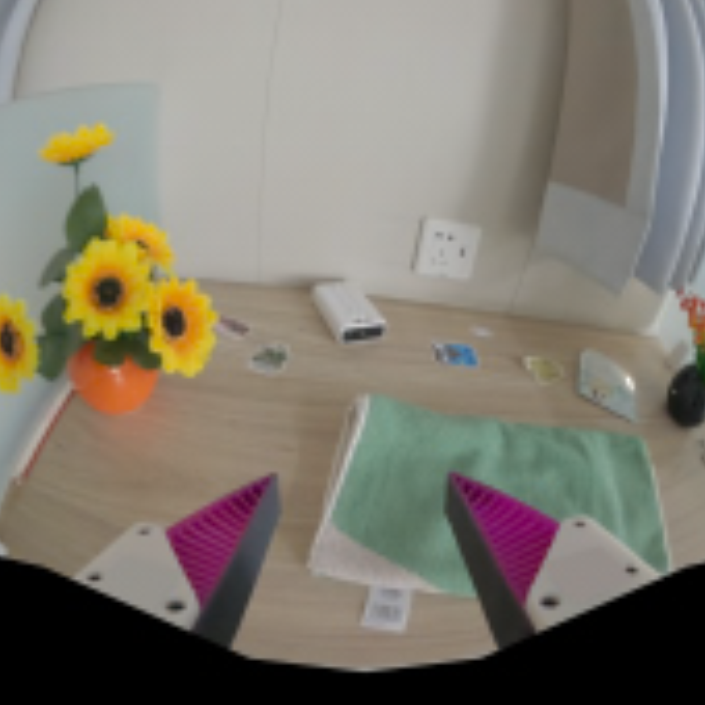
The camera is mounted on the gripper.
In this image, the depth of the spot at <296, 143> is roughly 0.42 m.
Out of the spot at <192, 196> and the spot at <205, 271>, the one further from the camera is the spot at <205, 271>.
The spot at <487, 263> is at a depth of 0.52 m.
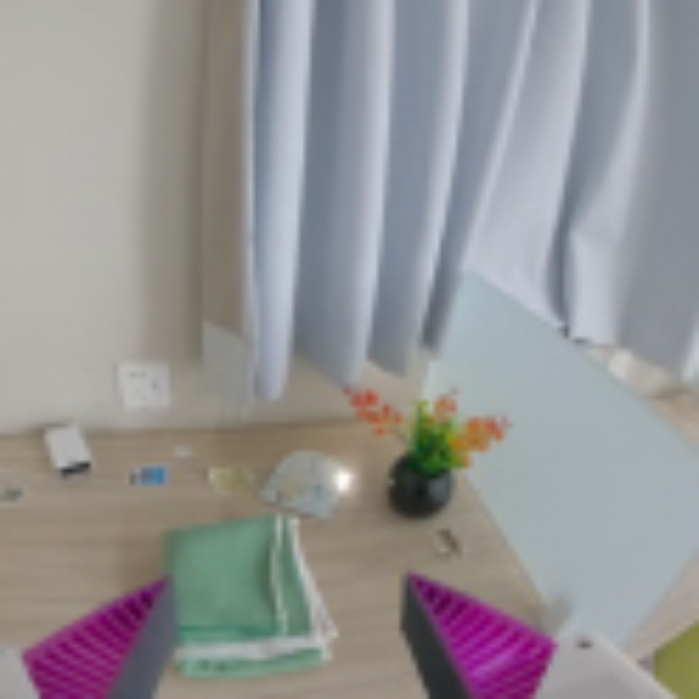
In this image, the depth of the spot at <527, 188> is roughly 0.86 m.
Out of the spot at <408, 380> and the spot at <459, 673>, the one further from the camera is the spot at <408, 380>.
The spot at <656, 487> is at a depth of 0.43 m.
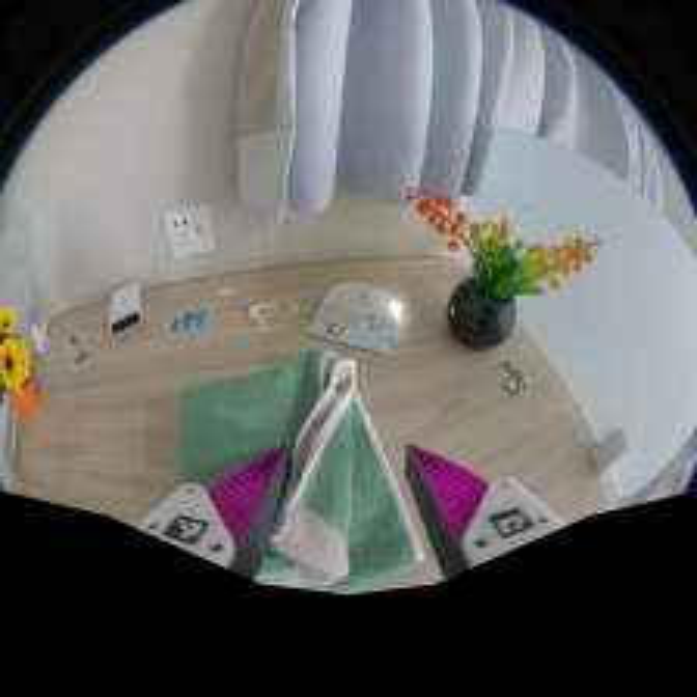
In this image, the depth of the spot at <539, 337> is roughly 0.36 m.
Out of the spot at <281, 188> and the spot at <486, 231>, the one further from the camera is the spot at <486, 231>.
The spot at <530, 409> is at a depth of 0.30 m.
